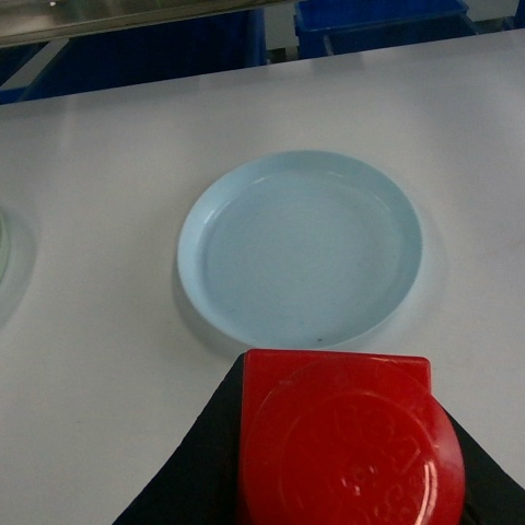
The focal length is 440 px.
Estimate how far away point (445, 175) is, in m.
0.373
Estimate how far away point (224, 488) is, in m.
0.065
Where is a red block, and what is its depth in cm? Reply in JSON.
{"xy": [340, 436], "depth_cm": 6.1}
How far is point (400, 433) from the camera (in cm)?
6.1
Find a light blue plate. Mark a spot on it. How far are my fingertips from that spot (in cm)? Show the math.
Where the fingertips would meet: at (318, 369), depth ≈ 10.1 cm
Light blue plate: at (199, 235), depth ≈ 35.3 cm
Ahead = object depth - fingertip depth = 35.3 - 10.1 = 25.2 cm
Right of the fingertips ≈ -7.4 cm
Down from the fingertips ≈ -5.2 cm
Total distance = sqrt(ahead^2 + right^2 + down^2) = sqrt(25.2^2 + (-7.4)^2 + (-5.2)^2) = 26.8 cm
